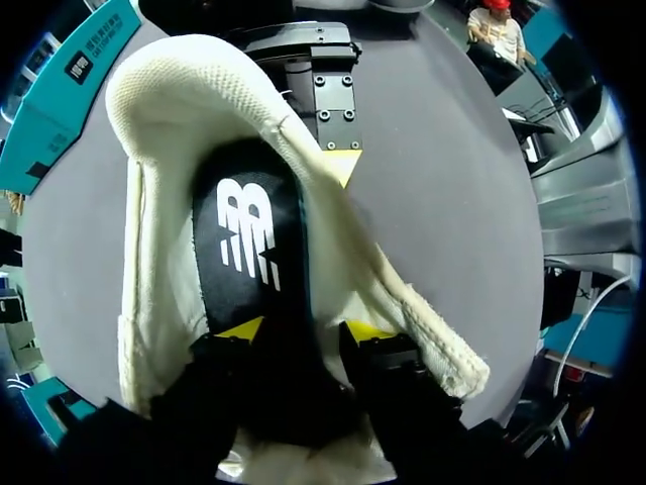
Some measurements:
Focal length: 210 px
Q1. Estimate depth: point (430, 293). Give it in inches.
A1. 5.7 in

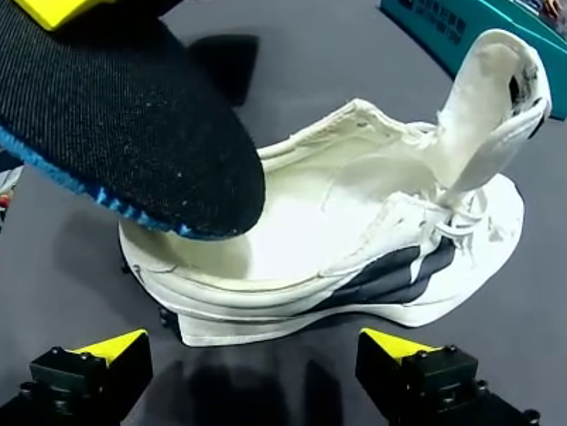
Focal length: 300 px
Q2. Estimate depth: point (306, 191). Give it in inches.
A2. 7.2 in

